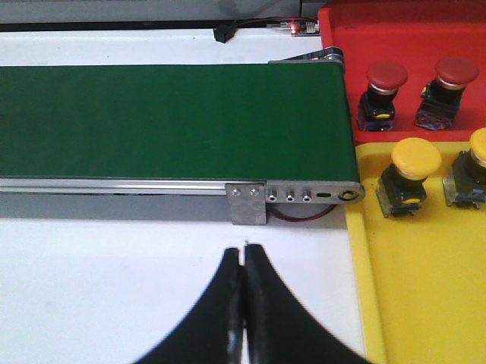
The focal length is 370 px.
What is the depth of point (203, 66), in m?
0.396
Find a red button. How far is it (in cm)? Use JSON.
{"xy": [387, 75], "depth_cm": 35.7}
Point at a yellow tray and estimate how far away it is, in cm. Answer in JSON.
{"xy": [421, 263], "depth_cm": 32.4}
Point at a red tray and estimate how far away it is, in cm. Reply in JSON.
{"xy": [412, 33], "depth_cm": 51.6}
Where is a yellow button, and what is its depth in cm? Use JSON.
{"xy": [415, 157], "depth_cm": 29.7}
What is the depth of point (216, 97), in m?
0.368
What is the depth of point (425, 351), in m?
0.285
